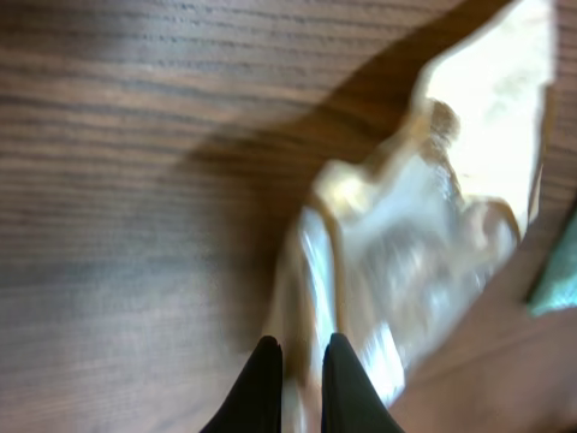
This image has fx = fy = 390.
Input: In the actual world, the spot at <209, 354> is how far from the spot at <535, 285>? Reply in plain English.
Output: Looks like 25.5 centimetres.
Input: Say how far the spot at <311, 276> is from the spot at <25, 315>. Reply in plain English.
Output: About 11.5 centimetres, straight-line.
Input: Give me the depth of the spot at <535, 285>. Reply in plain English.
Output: Depth: 29.9 centimetres.
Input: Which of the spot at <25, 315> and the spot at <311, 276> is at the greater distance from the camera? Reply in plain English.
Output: It would be the spot at <311, 276>.
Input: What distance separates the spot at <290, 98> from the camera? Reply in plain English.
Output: Around 15.4 centimetres.
